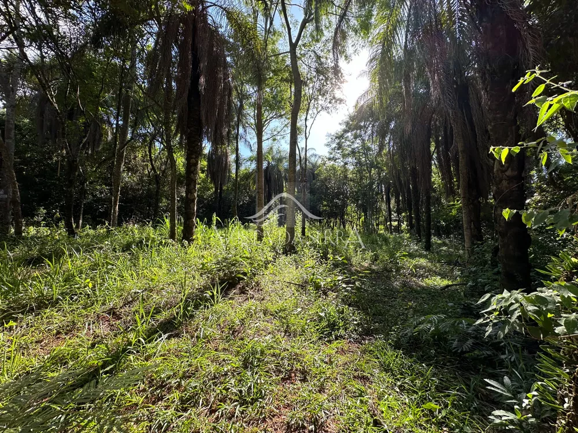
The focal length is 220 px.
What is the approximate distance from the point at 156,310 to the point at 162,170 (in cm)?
1404

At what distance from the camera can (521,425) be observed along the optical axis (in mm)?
1224

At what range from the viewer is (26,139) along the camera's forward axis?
1204 cm

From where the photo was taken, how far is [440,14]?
4.08 metres

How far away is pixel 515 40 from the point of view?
290cm

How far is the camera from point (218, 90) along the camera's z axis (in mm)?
5000

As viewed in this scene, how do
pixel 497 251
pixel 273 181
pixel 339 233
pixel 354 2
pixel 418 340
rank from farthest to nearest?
pixel 273 181 → pixel 339 233 → pixel 354 2 → pixel 497 251 → pixel 418 340

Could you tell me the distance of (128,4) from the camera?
3418 mm

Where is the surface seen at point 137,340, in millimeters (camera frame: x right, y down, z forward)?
(-1478, 1213, 2184)

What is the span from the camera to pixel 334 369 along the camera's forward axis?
198 centimetres

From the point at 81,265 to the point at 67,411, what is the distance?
2.62 m

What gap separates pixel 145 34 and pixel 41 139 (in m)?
8.94

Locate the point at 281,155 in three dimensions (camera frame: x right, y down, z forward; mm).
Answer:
(-620, -5282, 19156)

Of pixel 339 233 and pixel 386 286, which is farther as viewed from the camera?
pixel 339 233

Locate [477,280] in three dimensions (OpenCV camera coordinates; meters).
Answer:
(3.22, 1.10, 3.81)

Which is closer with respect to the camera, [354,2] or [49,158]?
[354,2]

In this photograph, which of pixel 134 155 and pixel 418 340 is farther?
pixel 134 155

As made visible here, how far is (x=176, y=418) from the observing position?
1.50 m

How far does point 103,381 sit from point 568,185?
25.5 ft

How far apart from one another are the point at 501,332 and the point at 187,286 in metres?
3.22

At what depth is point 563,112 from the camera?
2713 millimetres

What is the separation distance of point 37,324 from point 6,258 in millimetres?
1926

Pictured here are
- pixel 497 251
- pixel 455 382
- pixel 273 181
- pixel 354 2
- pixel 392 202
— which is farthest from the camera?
pixel 392 202
